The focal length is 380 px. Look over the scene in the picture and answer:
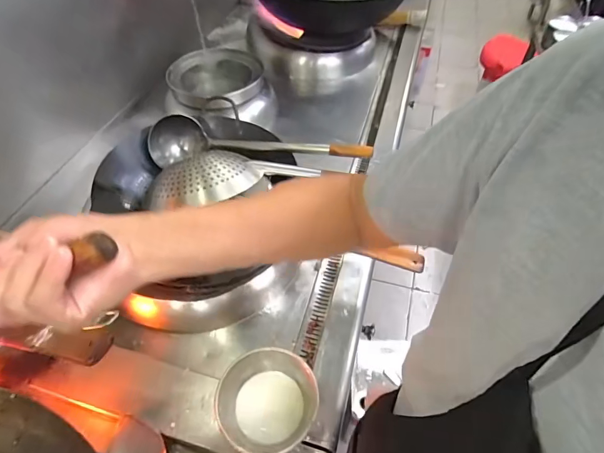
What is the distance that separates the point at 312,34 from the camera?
4.680 ft

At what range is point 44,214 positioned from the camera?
1.013 metres

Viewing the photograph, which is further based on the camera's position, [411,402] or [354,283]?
[354,283]

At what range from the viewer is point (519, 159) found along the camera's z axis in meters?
0.229

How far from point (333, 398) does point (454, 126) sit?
1.940ft

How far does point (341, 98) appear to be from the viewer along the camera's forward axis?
1.493 meters

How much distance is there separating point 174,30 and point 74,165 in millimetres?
641

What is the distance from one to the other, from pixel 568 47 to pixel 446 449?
0.878ft

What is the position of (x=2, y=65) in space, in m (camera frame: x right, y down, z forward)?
(-0.871, -0.469, 1.116)

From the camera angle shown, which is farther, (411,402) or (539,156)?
(411,402)

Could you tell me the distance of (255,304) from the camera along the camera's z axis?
0.885 meters

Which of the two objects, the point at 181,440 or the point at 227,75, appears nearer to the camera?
the point at 181,440

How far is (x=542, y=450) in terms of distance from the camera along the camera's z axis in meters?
0.205

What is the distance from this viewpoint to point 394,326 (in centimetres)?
157.1

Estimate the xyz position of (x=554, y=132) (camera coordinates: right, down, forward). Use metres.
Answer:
(0.140, -0.052, 0.212)

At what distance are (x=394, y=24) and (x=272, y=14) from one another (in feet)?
1.880

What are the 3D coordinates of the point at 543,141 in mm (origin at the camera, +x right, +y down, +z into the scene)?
(137, -48, 217)

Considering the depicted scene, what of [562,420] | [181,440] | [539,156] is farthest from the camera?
[181,440]

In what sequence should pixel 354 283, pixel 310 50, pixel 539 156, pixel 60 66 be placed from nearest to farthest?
pixel 539 156 < pixel 354 283 < pixel 60 66 < pixel 310 50

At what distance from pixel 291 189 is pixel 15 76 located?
1.213 metres

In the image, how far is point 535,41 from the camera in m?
1.498

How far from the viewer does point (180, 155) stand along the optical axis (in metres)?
0.938

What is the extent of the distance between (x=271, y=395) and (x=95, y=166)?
823mm
